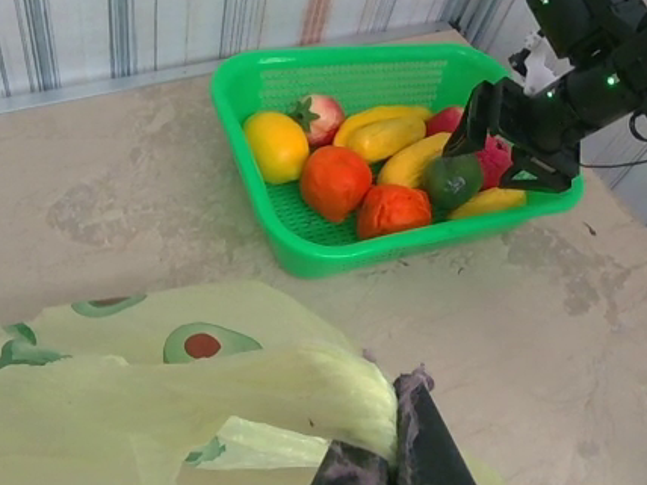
Question: the depth at the surface at (129, 124)? Reply in plain English.
Answer: Along the camera's viewing axis, the surface at (129, 124) is 0.651 m out.

Question: depth from camera for the surface at (597, 411)
Reply in plain English.
Answer: In this image, the depth of the surface at (597, 411) is roughly 0.578 m.

Question: How far from the camera would you say the surface at (88, 345) is? Reply in plain English.
Answer: By my estimate, the surface at (88, 345) is 0.451 m from the camera.

Question: Okay, the surface at (596, 263) versus the surface at (463, 432): which one's closer to the camera? Reply in plain English.
Answer: Between the surface at (596, 263) and the surface at (463, 432), the one closer to the camera is the surface at (463, 432).

Question: Give me the range from the camera to the surface at (86, 227). Reply in plain English.
Answer: The z-distance from the camera to the surface at (86, 227) is 0.569 m.

Question: So how far is the surface at (431, 324) from the surface at (597, 411)? Reply in plain English.
Answer: Measured point to point, the surface at (431, 324) and the surface at (597, 411) are 0.189 m apart.

